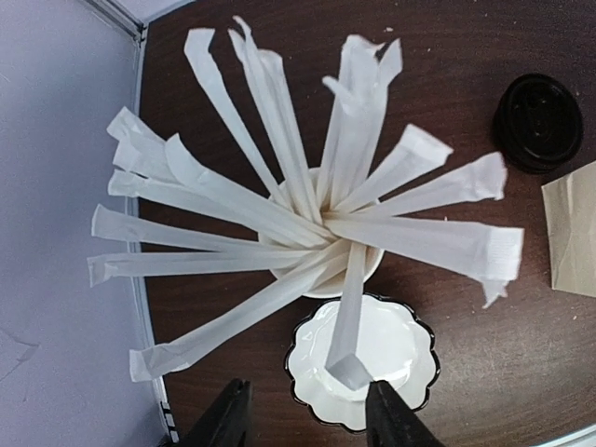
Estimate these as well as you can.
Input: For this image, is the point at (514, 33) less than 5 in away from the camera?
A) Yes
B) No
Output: B)
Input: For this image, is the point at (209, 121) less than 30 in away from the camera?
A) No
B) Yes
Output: B)
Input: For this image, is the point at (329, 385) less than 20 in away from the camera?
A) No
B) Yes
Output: B)
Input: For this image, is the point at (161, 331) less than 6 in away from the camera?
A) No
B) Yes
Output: A)
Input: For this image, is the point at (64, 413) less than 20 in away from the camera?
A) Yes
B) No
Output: A)
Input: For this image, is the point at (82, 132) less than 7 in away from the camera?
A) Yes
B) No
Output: B)
